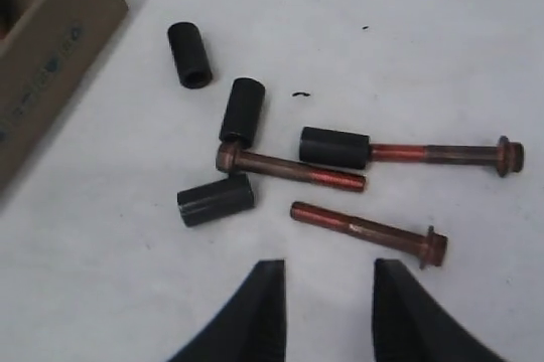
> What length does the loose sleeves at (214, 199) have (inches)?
1.3 inches
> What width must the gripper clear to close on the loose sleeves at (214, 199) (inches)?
0.7 inches
